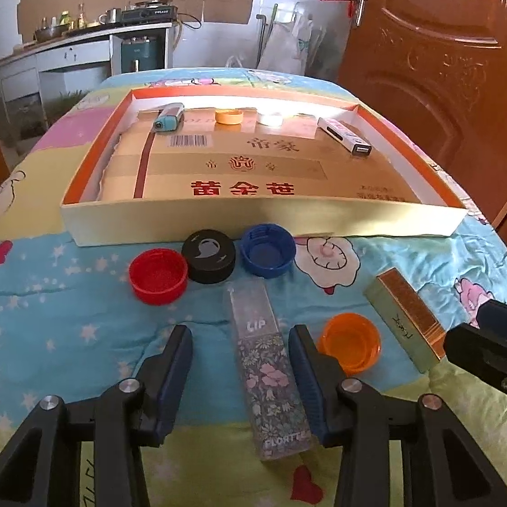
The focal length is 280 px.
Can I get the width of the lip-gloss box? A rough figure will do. The lip-gloss box measures 2 centimetres across.
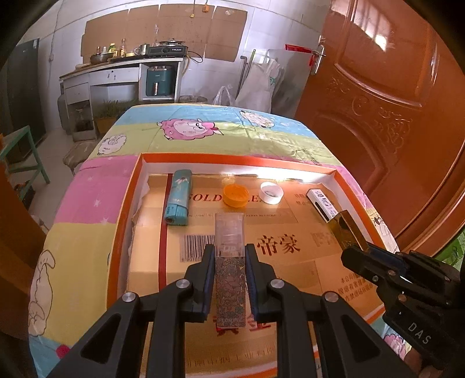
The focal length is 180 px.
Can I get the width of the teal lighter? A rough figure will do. The teal lighter measures 2 centimetres across.
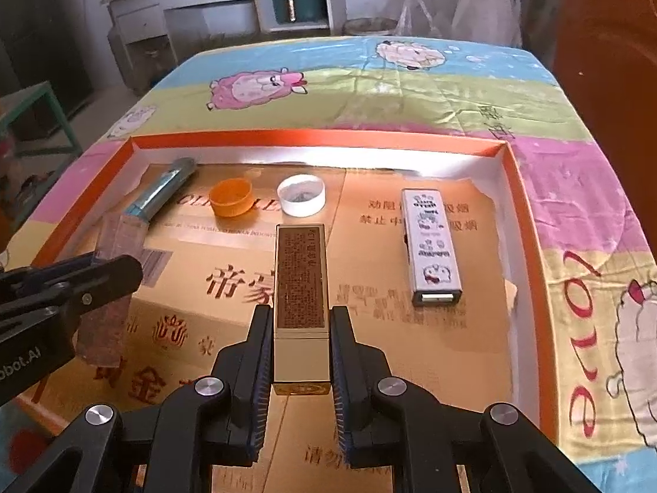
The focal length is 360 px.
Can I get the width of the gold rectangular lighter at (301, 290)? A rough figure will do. The gold rectangular lighter at (301, 290) measures 2 centimetres across.
